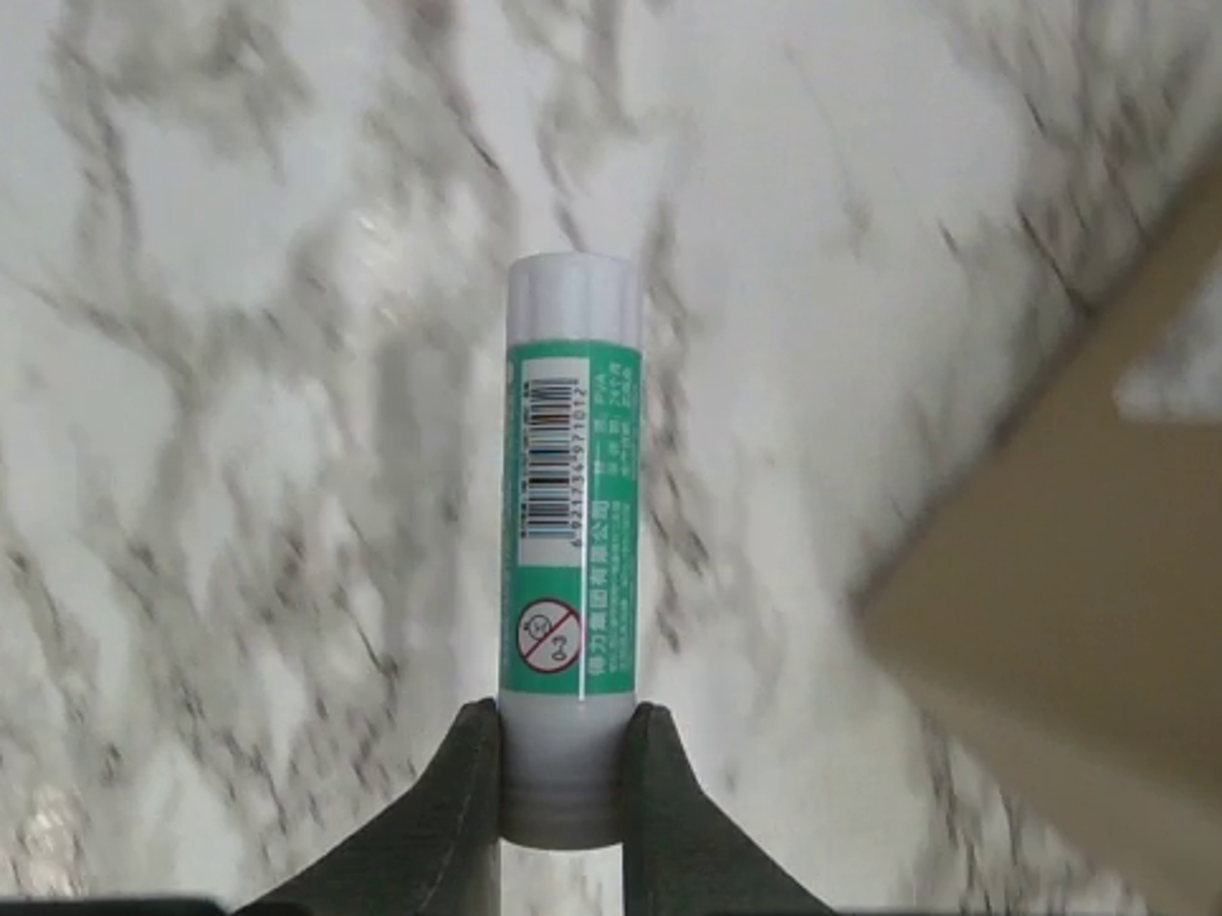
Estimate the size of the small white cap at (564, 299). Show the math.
Actual size: about 1.8 cm
Endpoints: (510, 298), (641, 301)
Apparent size = sqrt((641 - 510)^2 + (301 - 298)^2) = 131 px
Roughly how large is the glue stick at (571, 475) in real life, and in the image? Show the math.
Actual size: about 8.0 cm
Endpoints: (564, 849), (576, 254)
Apparent size = sqrt((576 - 564)^2 + (849 - 254)^2) = 595 px
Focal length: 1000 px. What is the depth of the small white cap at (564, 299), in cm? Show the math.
Distance = focal length * actual size / apparent size = 1000 * 1.8 / 131 = 13.7 cm
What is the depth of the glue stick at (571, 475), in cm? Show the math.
Distance = focal length * actual size / apparent size = 1000 * 8.0 / 595 = 13.4 cm
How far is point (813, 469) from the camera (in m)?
0.24
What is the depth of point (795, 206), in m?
0.23
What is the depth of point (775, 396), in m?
0.23
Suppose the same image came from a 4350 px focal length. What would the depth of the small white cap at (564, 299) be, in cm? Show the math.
Distance = focal length * actual size / apparent size = 4350 * 1.8 / 131 = 59.8 cm
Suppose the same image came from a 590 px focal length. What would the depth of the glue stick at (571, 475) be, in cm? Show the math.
Distance = focal length * actual size / apparent size = 590 * 8.0 / 595 = 7.9 cm
